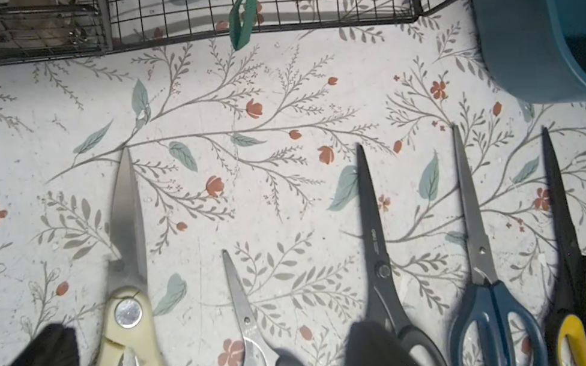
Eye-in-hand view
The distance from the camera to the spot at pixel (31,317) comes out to 21.6 centimeters.
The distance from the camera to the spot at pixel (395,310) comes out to 29.5 centimeters.
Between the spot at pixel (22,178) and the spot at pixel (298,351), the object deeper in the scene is the spot at pixel (298,351).
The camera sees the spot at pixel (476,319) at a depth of 31.4 centimeters.
